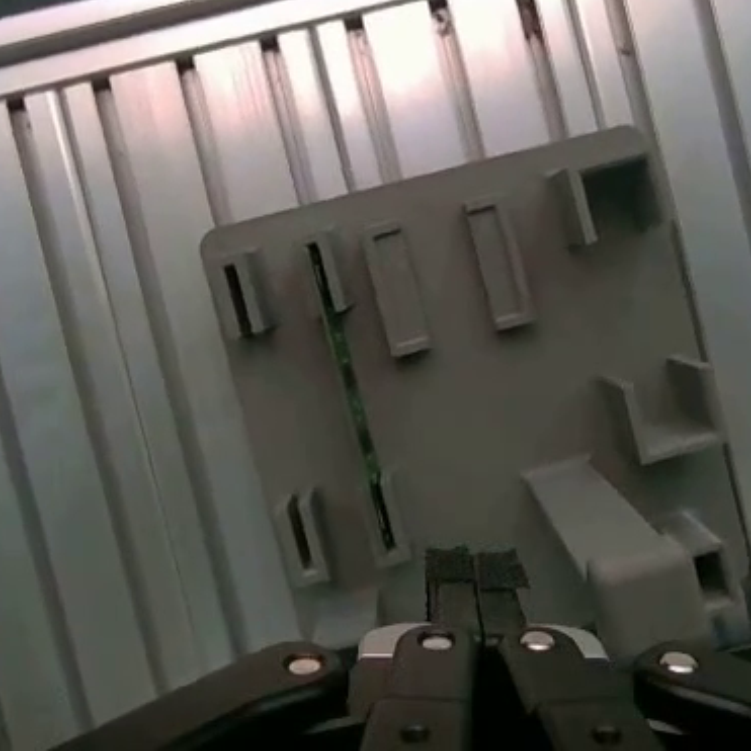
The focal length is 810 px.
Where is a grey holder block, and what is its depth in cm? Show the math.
Position in the image: (673, 432)
Opposite edges: (622, 422), (713, 395)
Size in the image = sqrt((713 - 622)**2 + (422 - 395)**2) = 95 px
Physical size ~ 4.0 cm
Depth = focal length * physical size / size in the image = 810 * 4.0 / 95 = 34.1 cm
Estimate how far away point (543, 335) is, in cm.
36.3
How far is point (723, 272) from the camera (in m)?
0.371
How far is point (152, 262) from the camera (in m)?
0.369
